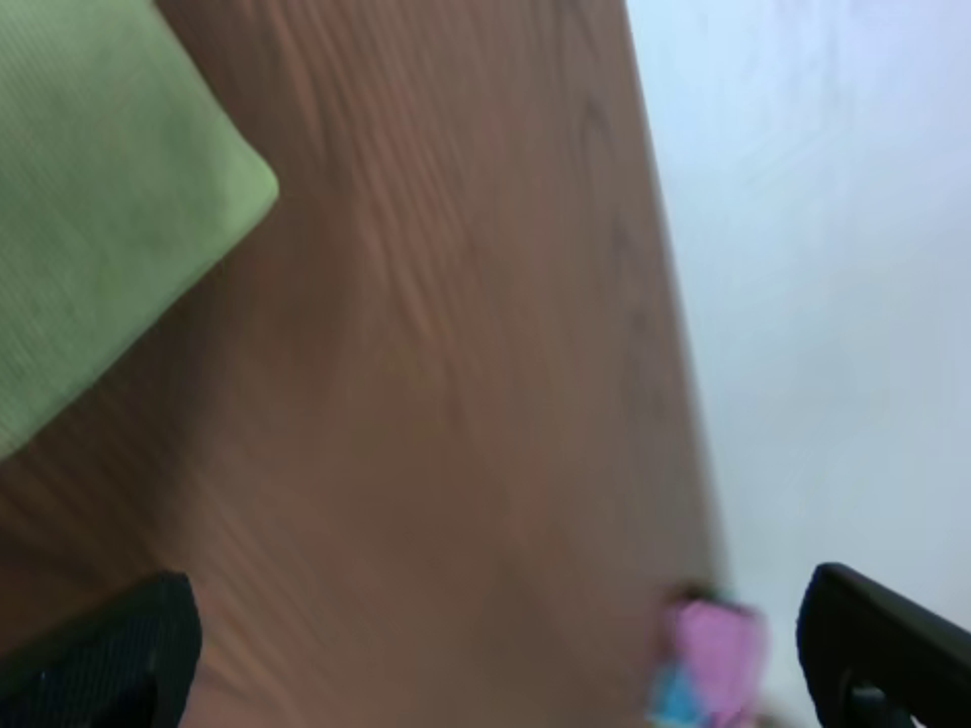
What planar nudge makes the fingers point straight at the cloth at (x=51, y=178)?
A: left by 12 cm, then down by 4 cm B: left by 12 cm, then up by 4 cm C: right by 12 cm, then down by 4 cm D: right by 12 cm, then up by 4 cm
B: left by 12 cm, then up by 4 cm
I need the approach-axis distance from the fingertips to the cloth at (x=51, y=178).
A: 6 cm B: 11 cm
B: 11 cm
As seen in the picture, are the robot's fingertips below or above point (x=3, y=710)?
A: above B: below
A: above
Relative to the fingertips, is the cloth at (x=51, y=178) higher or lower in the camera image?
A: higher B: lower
A: higher
